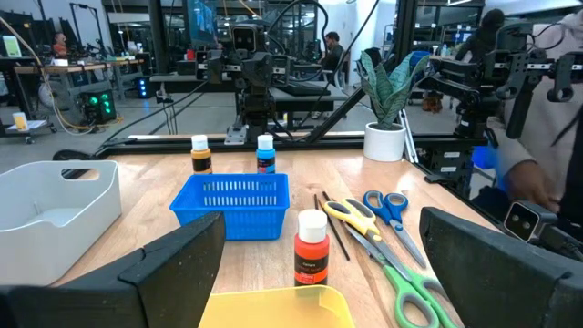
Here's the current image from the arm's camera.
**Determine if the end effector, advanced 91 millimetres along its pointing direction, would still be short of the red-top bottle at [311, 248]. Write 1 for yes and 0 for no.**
1

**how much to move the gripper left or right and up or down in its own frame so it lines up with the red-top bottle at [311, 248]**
5 millimetres to the right; 107 millimetres down

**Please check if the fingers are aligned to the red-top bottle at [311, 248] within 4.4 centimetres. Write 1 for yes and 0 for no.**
0

